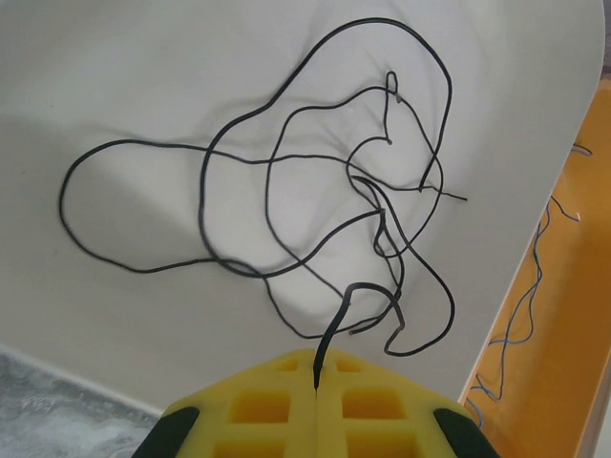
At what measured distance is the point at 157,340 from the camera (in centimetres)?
18.6

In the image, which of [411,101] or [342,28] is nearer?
[342,28]

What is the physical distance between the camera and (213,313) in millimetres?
198

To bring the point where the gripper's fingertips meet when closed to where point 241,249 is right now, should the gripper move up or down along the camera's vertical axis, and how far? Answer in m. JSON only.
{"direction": "up", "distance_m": 0.024}

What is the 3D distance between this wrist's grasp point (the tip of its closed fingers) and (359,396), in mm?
24

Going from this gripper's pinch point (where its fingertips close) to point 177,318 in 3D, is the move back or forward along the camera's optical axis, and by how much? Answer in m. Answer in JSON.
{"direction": "forward", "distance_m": 0.095}

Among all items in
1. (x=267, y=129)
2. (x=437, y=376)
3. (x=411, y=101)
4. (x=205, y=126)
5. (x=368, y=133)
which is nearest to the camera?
(x=205, y=126)

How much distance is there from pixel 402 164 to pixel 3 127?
0.225 meters

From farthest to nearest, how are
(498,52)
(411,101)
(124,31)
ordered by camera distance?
(498,52) > (411,101) > (124,31)

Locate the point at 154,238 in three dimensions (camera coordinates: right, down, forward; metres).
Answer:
(-0.073, 0.004, 0.176)

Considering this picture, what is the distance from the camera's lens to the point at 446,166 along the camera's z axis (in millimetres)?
300

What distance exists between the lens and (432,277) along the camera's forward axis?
0.270 metres

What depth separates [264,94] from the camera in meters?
0.203

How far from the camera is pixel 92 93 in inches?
6.07

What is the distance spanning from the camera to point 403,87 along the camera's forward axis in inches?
10.42

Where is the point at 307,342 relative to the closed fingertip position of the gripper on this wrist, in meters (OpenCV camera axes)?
(-0.003, 0.035, 0.141)

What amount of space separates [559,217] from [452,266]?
259mm

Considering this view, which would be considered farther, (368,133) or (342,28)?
(368,133)

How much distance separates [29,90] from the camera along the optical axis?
14.3cm

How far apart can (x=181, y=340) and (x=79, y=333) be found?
0.152ft

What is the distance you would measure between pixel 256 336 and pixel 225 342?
0.018 meters

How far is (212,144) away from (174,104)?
2.5cm

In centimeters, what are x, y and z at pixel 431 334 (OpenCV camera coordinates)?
(8.0, 6.9, 24.5)

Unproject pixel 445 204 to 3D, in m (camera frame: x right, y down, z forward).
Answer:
(0.107, -0.020, 0.295)

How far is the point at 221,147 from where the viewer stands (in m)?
0.191

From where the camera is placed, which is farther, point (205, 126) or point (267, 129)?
point (267, 129)

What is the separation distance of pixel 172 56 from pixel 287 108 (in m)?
0.066
